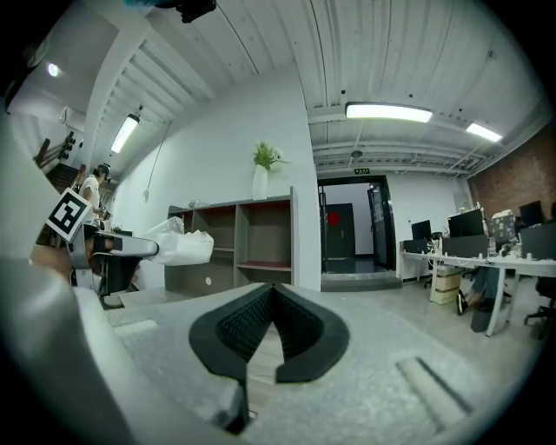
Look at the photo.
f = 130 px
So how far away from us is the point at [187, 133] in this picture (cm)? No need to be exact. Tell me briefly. In this image, the depth of the point at [187, 133] is roughly 112 cm.
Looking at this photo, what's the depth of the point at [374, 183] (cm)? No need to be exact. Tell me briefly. Measured from the camera, the point at [374, 183] is 309 cm away.
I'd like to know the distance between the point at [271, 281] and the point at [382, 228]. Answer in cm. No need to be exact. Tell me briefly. The Euclidean distance from the point at [271, 281] to the point at [382, 228] measures 346 cm.
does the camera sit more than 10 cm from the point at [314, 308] No
